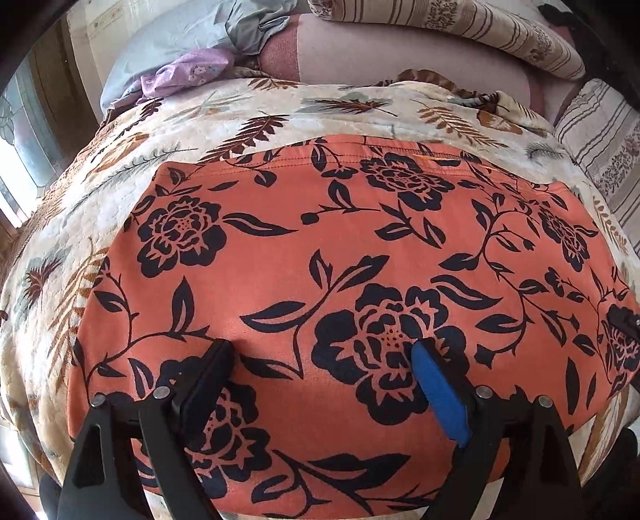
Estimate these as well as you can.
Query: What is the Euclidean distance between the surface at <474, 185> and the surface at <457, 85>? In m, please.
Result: Straight line: 0.401 metres.
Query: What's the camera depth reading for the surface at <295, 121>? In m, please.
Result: About 0.270 metres.
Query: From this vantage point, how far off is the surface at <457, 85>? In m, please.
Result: I'd estimate 0.341 metres.
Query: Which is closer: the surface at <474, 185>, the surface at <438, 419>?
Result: It's the surface at <438, 419>.
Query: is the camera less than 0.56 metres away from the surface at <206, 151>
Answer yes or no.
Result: Yes
